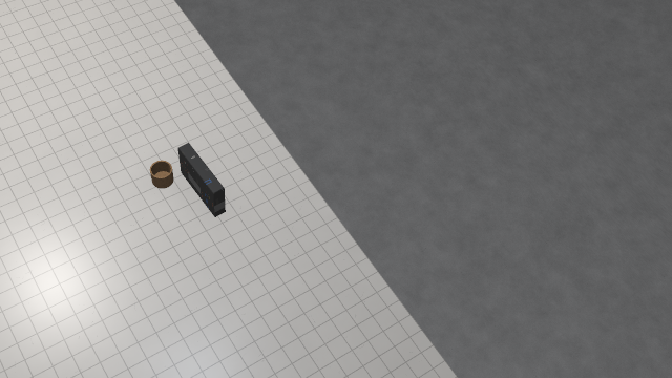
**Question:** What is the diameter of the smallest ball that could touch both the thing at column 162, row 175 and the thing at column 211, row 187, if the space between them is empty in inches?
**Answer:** about 0.5 inches

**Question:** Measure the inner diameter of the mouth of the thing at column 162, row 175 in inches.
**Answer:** about 1.1 inches

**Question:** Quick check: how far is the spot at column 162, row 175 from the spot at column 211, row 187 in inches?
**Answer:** about 4.6 inches

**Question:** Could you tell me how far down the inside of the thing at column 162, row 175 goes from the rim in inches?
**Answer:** about 1.0 inches

